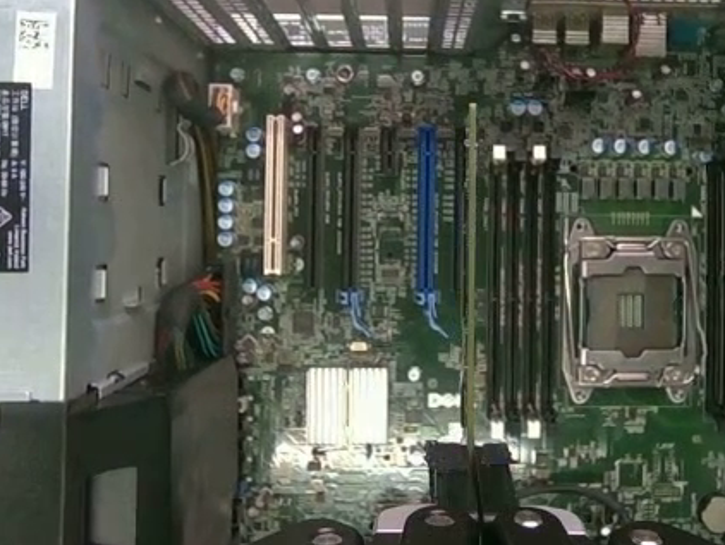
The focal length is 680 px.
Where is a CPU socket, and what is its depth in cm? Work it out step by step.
Pixel: (631, 305)
Endpoints: (633, 238), (633, 385)
Apparent span = 385 - 238 = 147 px
Physical span ≈ 8.2 cm
Distance = focal length × physical span / apparent span = 680 × 8.2 / 147 = 37.9 cm
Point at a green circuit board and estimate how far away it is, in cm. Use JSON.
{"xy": [347, 348], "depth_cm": 37.3}
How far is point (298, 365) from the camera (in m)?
0.372
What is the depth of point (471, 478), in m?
0.120
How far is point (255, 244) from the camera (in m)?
0.371
